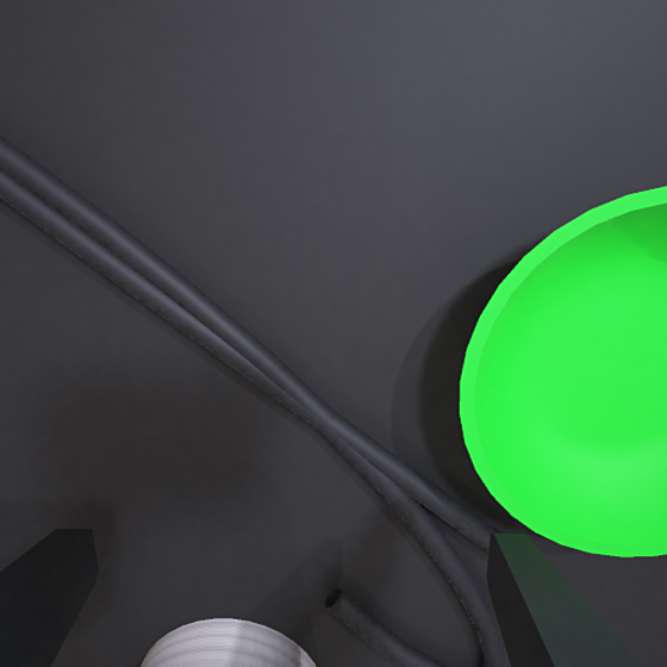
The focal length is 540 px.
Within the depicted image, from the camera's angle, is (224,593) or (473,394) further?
(224,593)

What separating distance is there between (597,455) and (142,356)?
114 millimetres

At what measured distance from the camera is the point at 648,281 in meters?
0.119

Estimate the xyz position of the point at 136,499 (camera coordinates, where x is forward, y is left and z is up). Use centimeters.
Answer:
(14.4, 5.3, -4.5)

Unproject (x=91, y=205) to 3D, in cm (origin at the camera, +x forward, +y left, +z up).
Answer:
(11.8, 5.3, 2.8)

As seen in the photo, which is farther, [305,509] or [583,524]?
[305,509]

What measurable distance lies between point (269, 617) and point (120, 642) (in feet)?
0.150

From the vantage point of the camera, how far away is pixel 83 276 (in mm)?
127

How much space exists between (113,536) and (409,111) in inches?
5.22

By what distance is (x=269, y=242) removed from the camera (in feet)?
0.404

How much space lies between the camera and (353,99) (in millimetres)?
114

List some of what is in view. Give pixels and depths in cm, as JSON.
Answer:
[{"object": "bowl", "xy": [579, 382], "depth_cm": 12.6}]

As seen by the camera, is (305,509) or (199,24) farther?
(305,509)

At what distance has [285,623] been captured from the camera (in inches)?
6.07

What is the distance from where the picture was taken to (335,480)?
0.460ft

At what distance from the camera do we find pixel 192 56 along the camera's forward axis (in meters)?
0.112

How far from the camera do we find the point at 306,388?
0.128 metres

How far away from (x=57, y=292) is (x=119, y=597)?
8.9 centimetres
